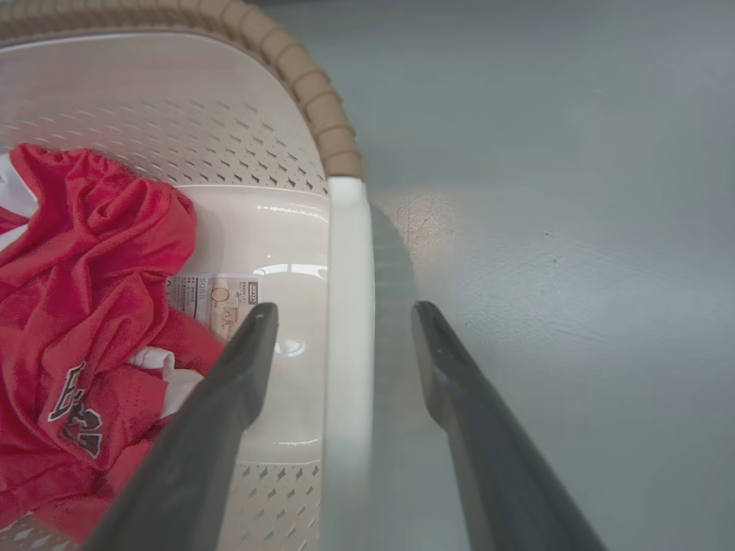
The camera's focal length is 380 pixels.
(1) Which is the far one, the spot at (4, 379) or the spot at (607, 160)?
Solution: the spot at (607, 160)
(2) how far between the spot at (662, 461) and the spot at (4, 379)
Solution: 33.6 cm
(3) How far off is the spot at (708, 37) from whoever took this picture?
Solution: 21.4 cm
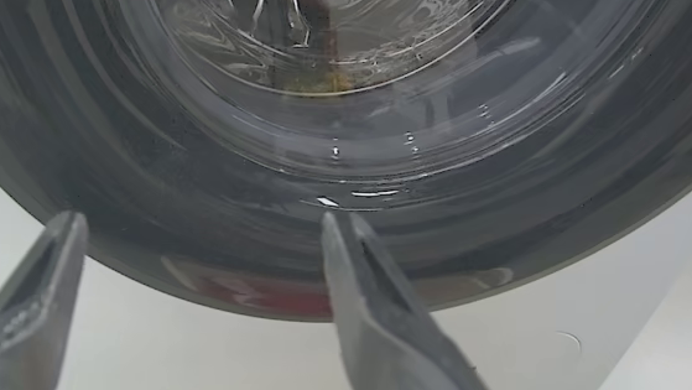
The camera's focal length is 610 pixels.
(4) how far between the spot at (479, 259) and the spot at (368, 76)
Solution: 13.8 cm
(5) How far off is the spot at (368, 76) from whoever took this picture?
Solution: 40.9 cm
